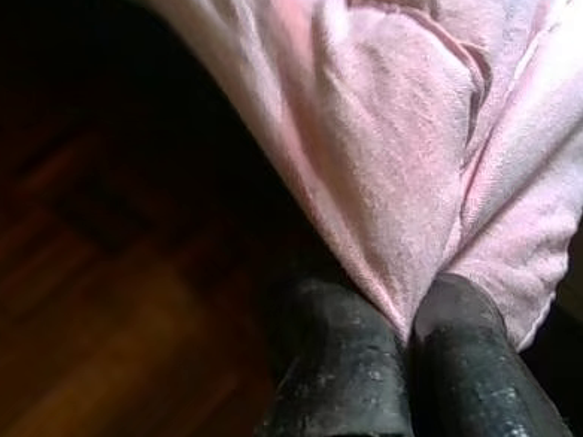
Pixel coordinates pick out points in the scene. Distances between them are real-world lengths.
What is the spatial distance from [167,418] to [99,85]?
53.4 centimetres

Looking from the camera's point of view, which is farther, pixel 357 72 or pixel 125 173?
pixel 125 173

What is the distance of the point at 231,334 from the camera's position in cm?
81.8

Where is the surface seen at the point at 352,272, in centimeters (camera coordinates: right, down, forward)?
(0.8, 0.7, 7.6)

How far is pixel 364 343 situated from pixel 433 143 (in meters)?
0.03

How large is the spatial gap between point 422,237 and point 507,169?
36 millimetres

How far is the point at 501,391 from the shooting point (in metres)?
0.06

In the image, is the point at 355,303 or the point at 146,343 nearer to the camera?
the point at 355,303

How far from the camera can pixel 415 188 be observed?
0.261ft

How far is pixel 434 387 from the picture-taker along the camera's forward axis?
61 millimetres

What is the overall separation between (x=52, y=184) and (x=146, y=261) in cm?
18.6

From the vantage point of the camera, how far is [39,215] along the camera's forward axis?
89.0 cm

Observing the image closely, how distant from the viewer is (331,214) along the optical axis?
8.0 cm

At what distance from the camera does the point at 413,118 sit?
84mm

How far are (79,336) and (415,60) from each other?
32.17 inches

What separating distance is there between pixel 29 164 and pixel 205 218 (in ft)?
0.89

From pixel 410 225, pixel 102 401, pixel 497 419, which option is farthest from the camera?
pixel 102 401

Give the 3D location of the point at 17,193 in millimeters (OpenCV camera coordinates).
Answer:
(-390, -33, 904)

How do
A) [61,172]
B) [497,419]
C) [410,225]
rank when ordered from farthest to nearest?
[61,172]
[410,225]
[497,419]

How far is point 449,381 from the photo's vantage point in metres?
0.06

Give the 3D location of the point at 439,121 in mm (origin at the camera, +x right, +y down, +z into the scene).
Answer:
(21, -14, 86)

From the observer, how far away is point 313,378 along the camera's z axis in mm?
61

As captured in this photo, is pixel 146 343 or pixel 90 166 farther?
pixel 90 166
